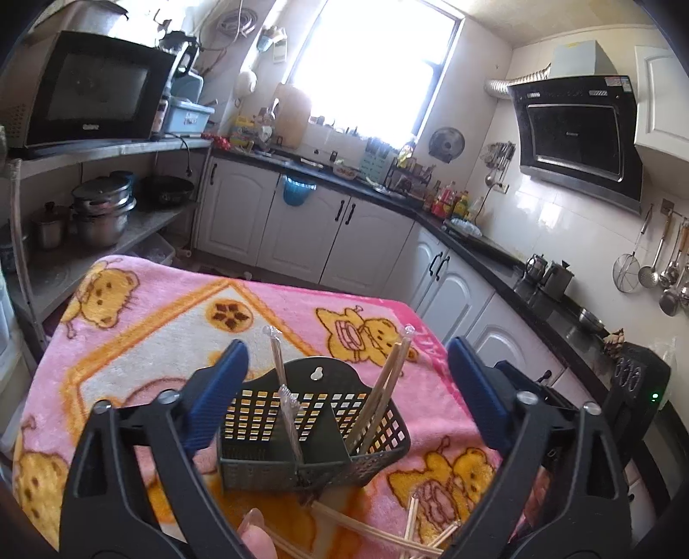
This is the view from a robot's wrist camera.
The dark utensil basket at pixel (315, 434) is at a depth of 9.8 inches.
From where the picture was taken, the spot at (133, 362) is about 10.8 inches away.
Of the pink blanket at pixel (151, 327) and the spot at (363, 448), the one sitting further away is the pink blanket at pixel (151, 327).
Of the spot at (247, 302) and the spot at (146, 189), the more remote from the camera is the spot at (146, 189).
The distance of the dark utensil basket at pixel (315, 434) from the pink blanket at pixel (151, 327) is about 12.2 inches.
The spot at (238, 328) has a depth from the camera of 17.1 inches.
The picture puts the spot at (547, 279) at a depth of 36.6 inches.
The spot at (559, 244) sits 41.3 inches from the camera.
